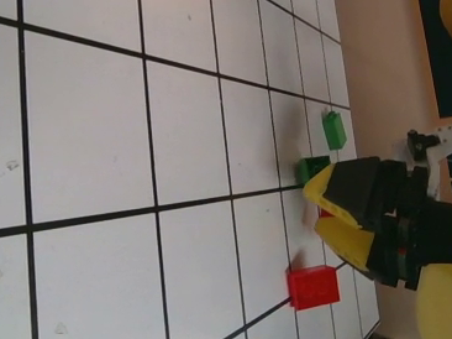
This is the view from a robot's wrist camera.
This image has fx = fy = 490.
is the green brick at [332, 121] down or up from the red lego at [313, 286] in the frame up
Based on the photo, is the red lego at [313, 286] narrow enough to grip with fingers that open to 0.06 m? yes
